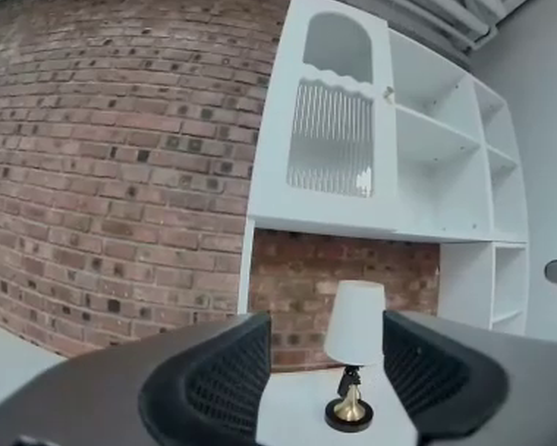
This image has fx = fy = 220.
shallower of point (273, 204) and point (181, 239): point (273, 204)
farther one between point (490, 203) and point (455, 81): point (455, 81)
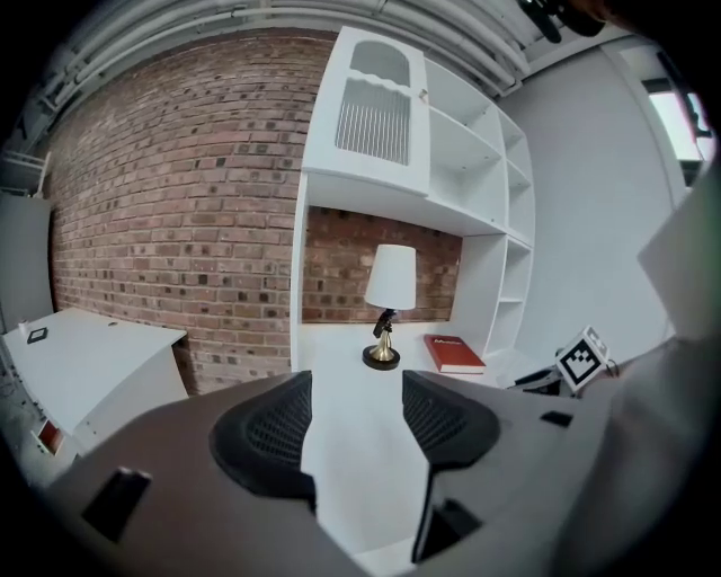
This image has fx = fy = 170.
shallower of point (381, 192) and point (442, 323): point (381, 192)
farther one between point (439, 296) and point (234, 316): point (439, 296)
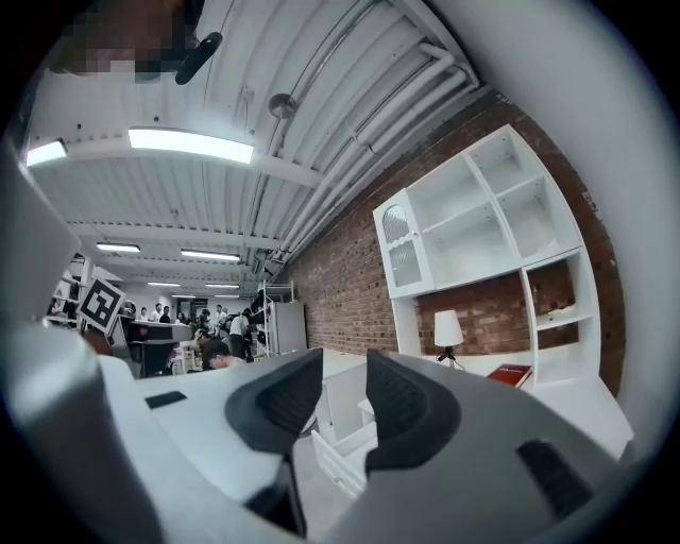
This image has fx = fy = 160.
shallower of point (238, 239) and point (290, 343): point (290, 343)
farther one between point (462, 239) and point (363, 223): point (363, 223)
